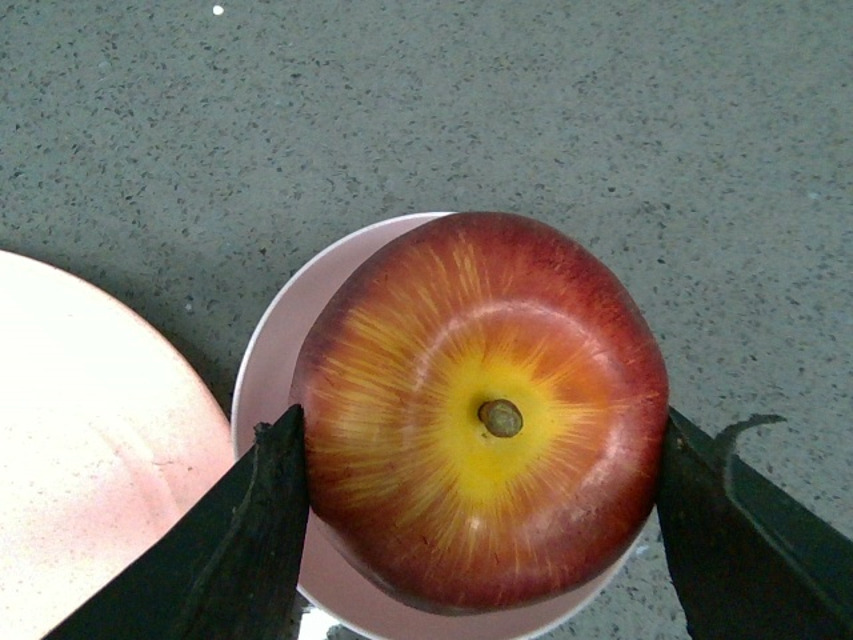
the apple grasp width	6.4 cm.
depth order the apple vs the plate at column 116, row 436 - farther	The plate.
